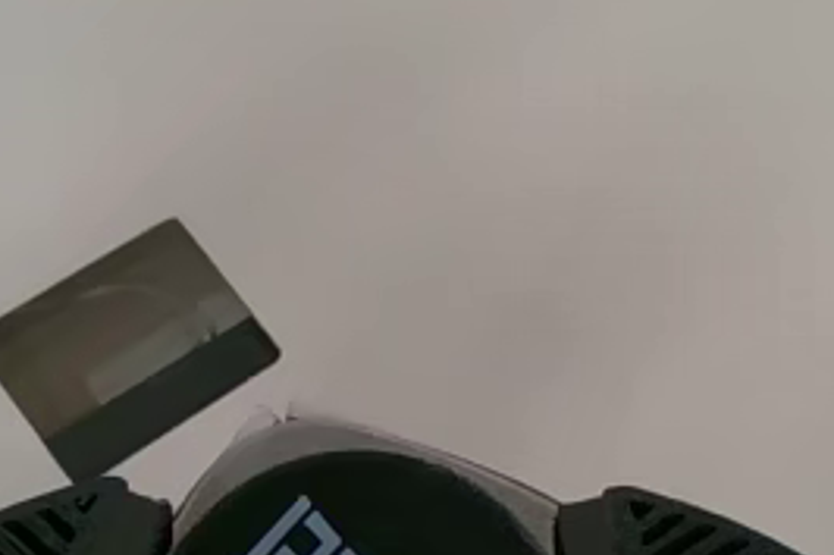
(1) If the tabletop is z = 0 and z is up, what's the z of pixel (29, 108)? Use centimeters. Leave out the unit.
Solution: 0.0
